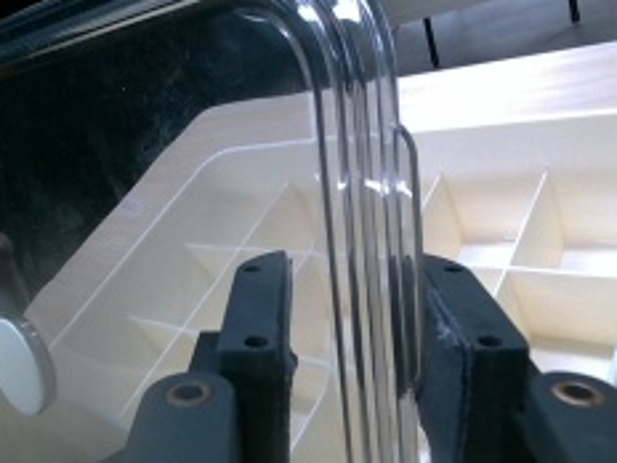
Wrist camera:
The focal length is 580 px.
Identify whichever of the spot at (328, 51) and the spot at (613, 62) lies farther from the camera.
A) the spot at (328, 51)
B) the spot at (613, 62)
B)

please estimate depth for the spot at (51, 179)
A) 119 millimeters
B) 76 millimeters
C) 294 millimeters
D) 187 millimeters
D)

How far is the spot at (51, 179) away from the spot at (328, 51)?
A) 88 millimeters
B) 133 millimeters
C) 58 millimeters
B)

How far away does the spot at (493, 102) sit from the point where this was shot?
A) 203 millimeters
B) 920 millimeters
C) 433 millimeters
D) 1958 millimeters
C)

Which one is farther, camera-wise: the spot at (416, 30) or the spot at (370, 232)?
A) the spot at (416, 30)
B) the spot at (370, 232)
A)

